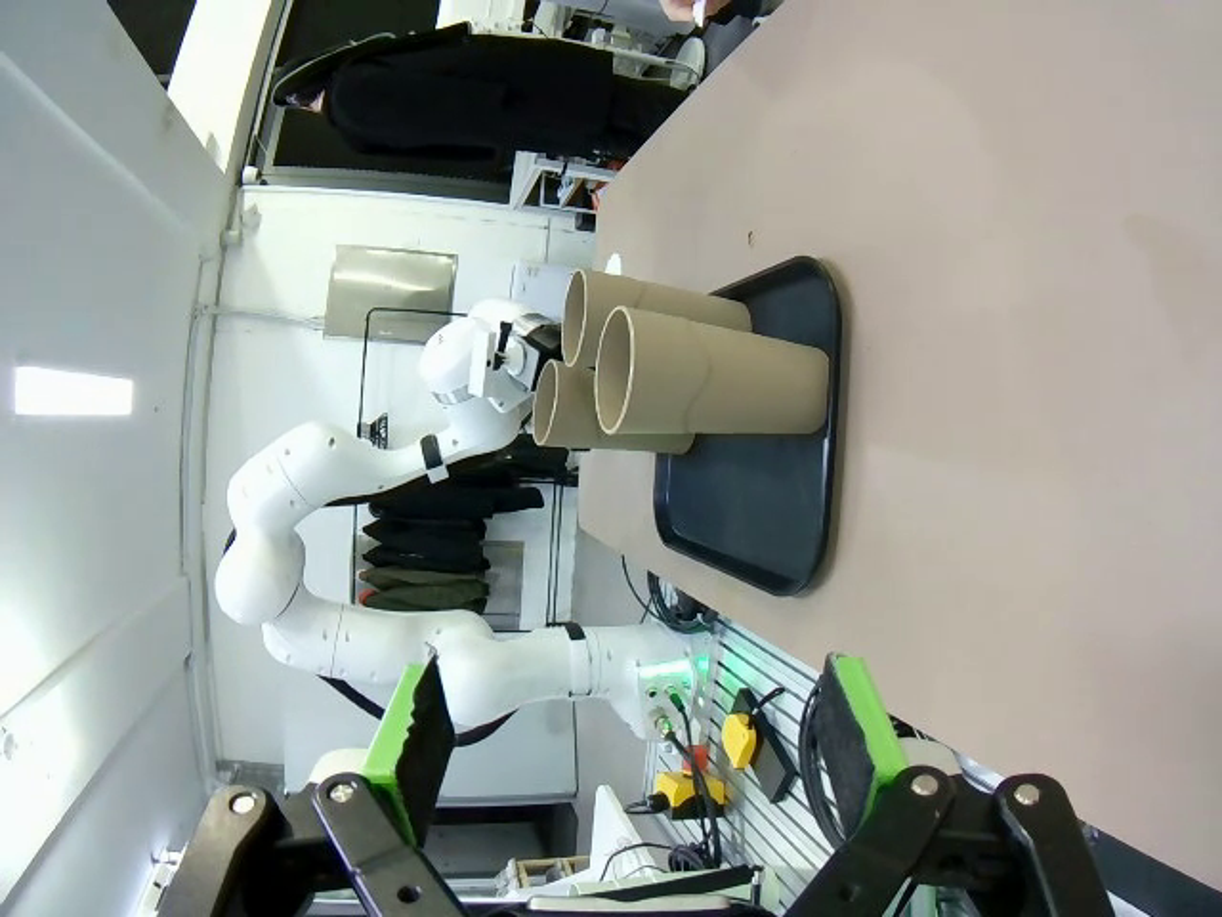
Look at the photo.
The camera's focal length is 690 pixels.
**Question:** Length of the cup near <673, 373> (longest side)?
a) 51 millimetres b) 76 millimetres c) 169 millimetres d) 113 millimetres
**Answer:** c

**Question:** How far into the scene is the black tray, counting from the camera?
a) 608 millimetres b) 1173 millimetres c) 163 millimetres d) 315 millimetres
**Answer:** a

**Question:** Teleop here, how wide is the cup near <673, 373> so I can set the jaws?
a) 119 millimetres b) 43 millimetres c) 71 millimetres
**Answer:** c

